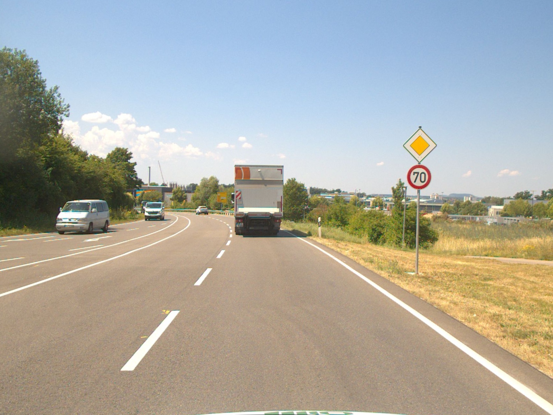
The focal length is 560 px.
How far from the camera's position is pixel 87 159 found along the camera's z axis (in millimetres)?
62953

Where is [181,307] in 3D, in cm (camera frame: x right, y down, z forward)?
(-141, 142, 836)

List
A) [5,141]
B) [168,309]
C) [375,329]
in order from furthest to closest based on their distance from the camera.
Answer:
1. [5,141]
2. [168,309]
3. [375,329]

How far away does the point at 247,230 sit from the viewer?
30.8m

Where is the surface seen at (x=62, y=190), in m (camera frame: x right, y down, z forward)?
(-18.07, -1.35, 47.09)

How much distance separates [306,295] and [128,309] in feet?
9.64

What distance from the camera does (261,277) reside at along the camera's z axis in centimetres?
1206

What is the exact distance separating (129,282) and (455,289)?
20.7 ft

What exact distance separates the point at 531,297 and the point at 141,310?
21.4ft

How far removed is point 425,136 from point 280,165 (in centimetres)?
1541

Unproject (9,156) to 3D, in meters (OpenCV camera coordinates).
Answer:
(-17.98, -3.30, 37.69)

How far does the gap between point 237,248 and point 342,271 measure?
25.8 ft

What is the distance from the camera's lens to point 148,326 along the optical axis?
700cm

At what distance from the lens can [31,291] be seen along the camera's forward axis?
1007 cm

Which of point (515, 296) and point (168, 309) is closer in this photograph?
point (168, 309)

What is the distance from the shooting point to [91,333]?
6.63 metres

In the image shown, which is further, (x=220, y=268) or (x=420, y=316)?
(x=220, y=268)

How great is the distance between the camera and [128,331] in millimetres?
6771

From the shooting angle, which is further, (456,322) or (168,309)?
(168,309)

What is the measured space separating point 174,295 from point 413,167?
697 cm

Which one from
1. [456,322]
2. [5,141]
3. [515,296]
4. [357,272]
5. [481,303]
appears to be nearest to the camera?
[456,322]

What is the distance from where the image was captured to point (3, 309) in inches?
326

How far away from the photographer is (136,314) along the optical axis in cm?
773
